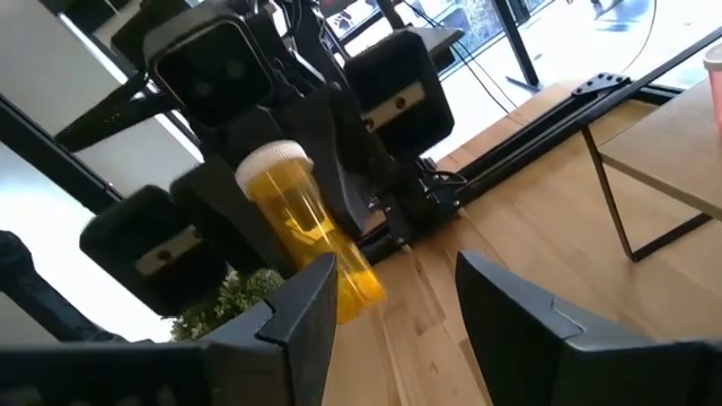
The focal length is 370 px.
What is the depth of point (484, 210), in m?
0.567
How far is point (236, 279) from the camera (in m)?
0.490
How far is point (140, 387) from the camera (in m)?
0.036
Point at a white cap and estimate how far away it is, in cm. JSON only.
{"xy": [284, 150], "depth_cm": 12.0}
